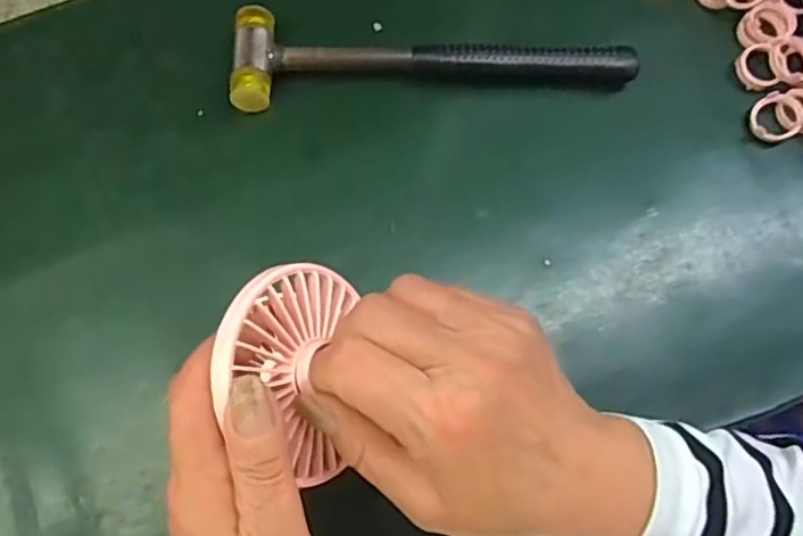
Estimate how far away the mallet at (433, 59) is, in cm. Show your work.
Edges: (234, 33), (634, 80)
Actual size ≈ 24.9 cm
Apparent size = √((634 - 234)² + (80 - 33)²) = 403 px
Focal length ≈ 660 px
Depth = focal length · actual size / apparent size = 660 · 24.9 / 403 = 40.8 cm
